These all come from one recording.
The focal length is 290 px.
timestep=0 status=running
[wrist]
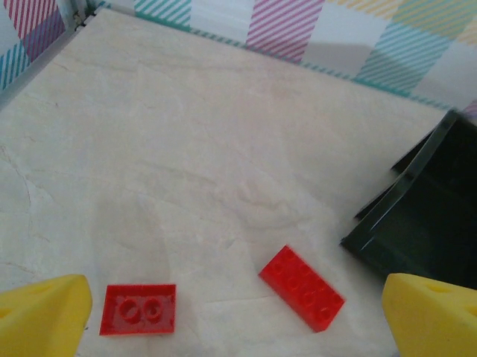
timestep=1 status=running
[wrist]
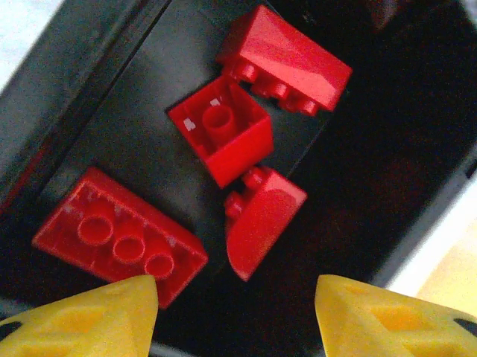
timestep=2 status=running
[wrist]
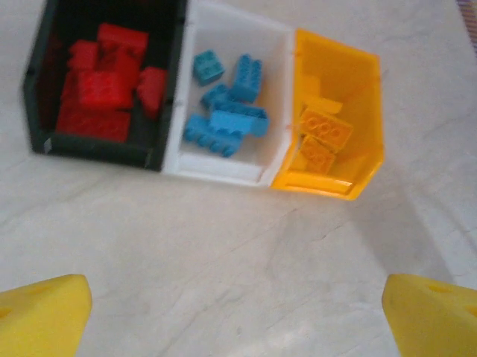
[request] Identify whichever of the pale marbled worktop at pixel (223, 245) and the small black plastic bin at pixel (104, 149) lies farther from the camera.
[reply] The pale marbled worktop.
